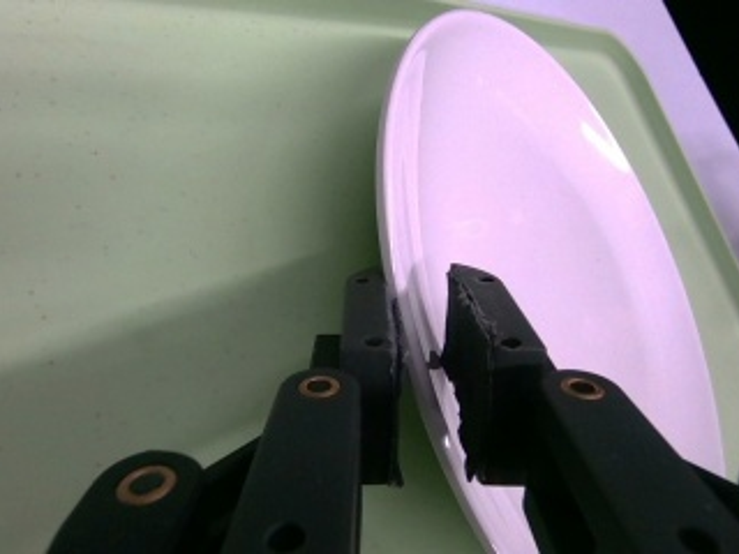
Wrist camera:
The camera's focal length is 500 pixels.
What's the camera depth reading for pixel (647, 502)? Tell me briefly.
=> The camera is 0.049 metres from pixel (647, 502).
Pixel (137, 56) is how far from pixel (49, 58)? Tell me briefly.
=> Close to 0.020 metres.
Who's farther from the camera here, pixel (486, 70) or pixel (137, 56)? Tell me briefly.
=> Pixel (486, 70) is further away.
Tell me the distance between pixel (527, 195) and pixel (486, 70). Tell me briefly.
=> ~0.052 metres
